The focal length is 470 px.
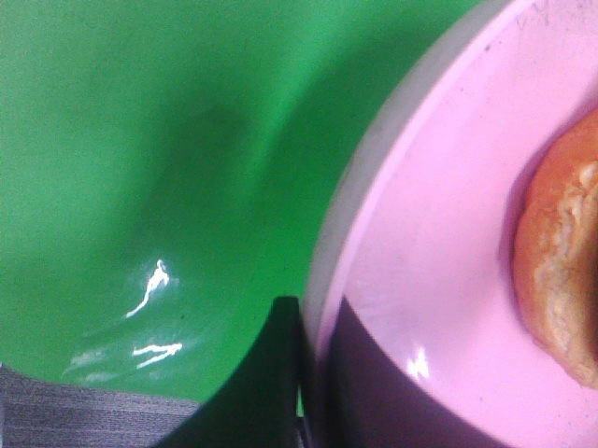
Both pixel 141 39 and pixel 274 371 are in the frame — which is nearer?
pixel 274 371

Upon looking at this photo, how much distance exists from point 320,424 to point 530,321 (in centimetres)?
8.9

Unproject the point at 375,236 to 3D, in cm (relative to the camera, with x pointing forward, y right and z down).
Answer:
(11.9, 1.9, 0.8)

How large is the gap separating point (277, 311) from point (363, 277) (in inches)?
1.04

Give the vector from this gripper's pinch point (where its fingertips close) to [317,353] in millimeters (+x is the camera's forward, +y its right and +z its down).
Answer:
(-28, 3, -2)

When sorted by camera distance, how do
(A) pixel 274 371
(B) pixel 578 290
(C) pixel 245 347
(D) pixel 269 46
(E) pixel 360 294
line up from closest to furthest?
(A) pixel 274 371 < (E) pixel 360 294 < (B) pixel 578 290 < (D) pixel 269 46 < (C) pixel 245 347

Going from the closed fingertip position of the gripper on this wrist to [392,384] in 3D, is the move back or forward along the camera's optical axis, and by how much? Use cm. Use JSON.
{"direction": "back", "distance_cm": 4.6}

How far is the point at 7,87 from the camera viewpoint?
14.7cm

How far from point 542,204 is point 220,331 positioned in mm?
136

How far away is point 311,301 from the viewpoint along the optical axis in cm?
9.7

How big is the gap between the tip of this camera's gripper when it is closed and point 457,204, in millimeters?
56

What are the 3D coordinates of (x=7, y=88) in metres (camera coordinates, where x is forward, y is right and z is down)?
(0.146, -0.091, -0.037)

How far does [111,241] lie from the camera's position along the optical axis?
0.174 m

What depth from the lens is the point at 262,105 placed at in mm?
187

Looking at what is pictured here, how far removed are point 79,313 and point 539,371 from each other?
16.3 centimetres

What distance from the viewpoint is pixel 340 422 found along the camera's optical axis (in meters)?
0.072

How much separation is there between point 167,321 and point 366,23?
0.148 m

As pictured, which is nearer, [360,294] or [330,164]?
[360,294]

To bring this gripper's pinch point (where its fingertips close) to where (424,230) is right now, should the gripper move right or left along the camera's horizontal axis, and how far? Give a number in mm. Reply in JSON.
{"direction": "right", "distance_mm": 34}

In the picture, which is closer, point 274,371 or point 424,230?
point 274,371

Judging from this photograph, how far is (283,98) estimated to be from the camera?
19.0cm

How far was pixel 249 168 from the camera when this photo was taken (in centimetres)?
19.2

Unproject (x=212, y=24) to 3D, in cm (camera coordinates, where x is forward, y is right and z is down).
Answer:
(16.7, -3.1, -6.5)

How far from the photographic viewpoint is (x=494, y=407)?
0.493ft

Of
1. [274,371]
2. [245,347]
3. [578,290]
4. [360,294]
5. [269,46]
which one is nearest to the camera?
[274,371]

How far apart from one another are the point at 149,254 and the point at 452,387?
11.8 cm

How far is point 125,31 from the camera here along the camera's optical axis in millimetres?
157
